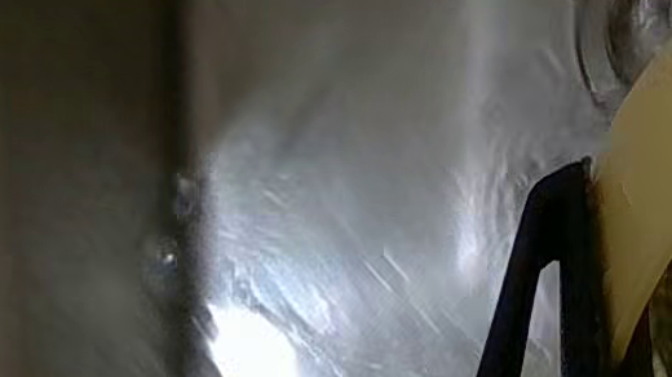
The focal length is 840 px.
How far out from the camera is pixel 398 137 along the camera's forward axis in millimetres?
399

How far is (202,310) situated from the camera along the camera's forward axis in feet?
1.32

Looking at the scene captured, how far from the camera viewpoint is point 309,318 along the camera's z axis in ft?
1.34

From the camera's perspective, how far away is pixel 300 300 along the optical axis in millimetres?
406

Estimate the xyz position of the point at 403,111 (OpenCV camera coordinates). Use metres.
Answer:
(0.034, -0.036, 0.398)

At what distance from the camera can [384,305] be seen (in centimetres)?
40.8

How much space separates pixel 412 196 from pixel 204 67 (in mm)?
109

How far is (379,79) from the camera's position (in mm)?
395

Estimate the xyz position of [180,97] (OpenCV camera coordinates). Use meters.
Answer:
(-0.064, -0.039, 0.391)

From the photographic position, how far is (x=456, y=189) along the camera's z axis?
40.2 cm

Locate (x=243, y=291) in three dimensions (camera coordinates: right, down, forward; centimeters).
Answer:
(-4.0, 4.8, 40.4)

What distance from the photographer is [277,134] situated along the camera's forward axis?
397 millimetres

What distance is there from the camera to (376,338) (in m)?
0.41

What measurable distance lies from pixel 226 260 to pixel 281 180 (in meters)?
0.04
